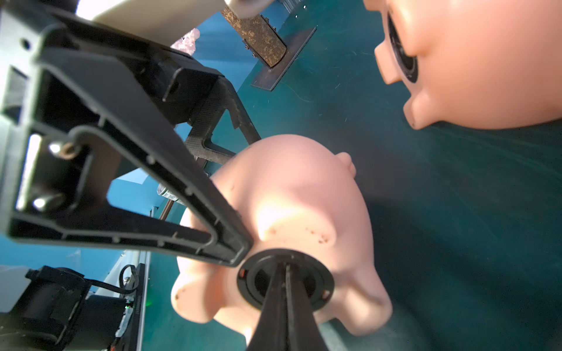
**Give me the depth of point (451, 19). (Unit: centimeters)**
It's about 8.4 cm away.

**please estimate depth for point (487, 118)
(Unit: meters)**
It's roughly 0.101 m from the lens.

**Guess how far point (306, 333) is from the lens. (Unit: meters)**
Around 0.060 m.

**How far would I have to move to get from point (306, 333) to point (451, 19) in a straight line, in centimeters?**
roughly 12.7 cm

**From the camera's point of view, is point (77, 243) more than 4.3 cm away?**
yes

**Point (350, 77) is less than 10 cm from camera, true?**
no

